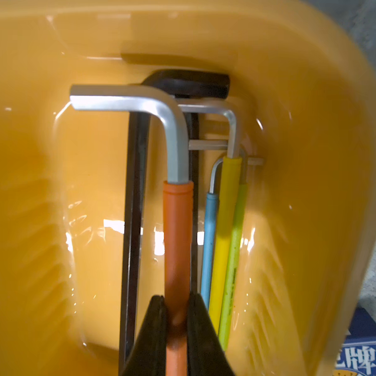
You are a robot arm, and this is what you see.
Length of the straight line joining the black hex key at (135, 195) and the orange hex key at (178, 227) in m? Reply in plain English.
I'd say 0.036 m.

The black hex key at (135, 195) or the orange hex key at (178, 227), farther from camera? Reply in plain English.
Looks like the black hex key.

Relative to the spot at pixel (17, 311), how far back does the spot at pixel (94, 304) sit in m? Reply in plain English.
Around 0.043 m, I think.

